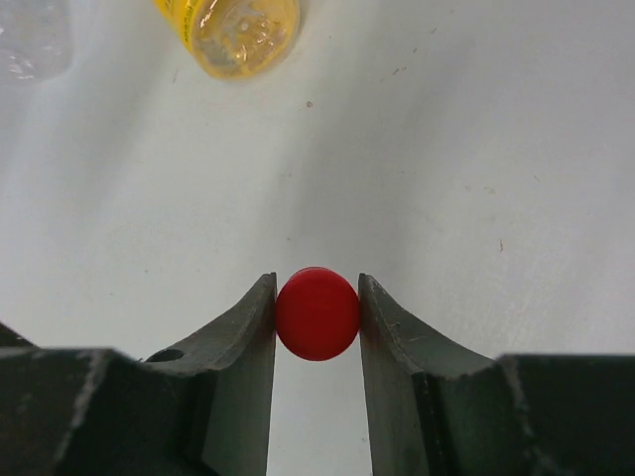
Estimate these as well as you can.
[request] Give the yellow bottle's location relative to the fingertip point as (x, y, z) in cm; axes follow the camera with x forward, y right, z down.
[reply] [6.8, -4.7, -13.2]
